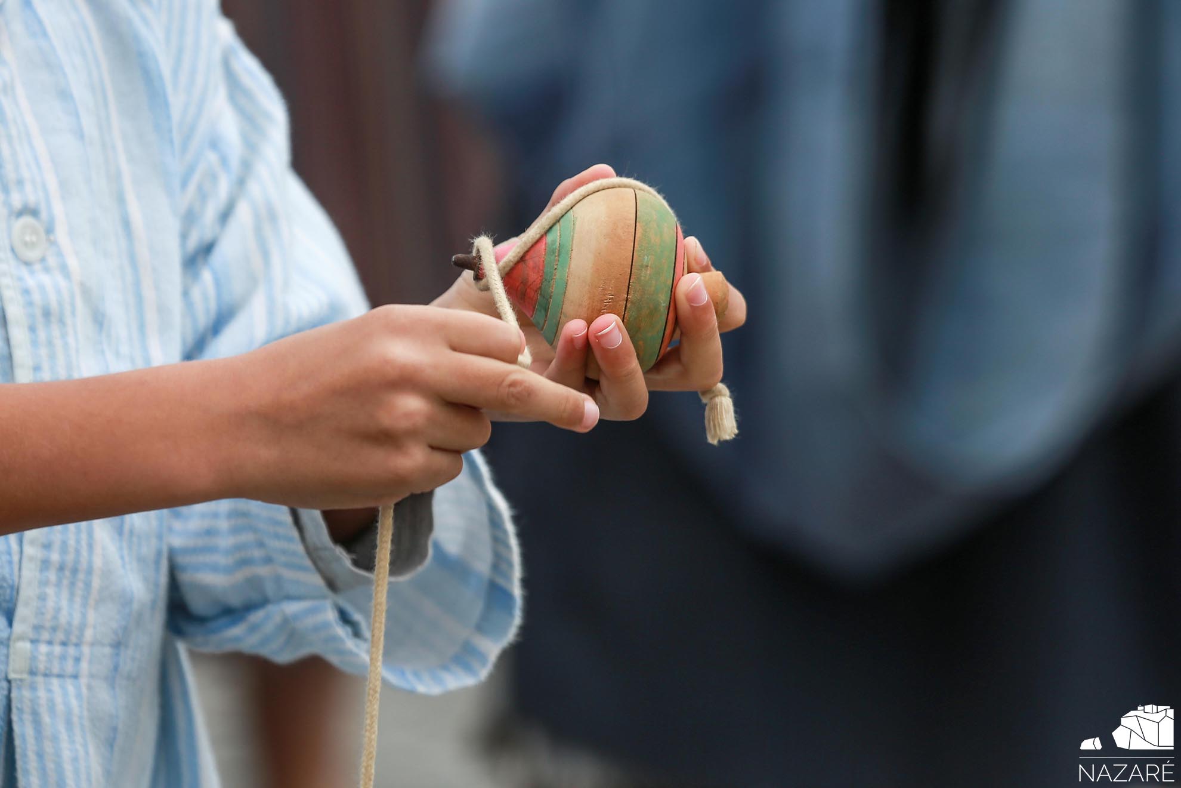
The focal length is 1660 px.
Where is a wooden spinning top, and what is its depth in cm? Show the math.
Position in the image: (603, 266)
Opposite edges: (453, 259), (724, 278)
Span in pixels = sqrt((724 - 453)^2 + (278 - 259)^2) = 272 px
Physical span: about 8.0 cm
Distance = focal length * physical span / span in pixels = 1660 * 8.0 / 272 = 48.8 cm
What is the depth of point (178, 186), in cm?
55.1
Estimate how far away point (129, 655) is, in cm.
52.4
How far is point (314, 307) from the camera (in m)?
0.573
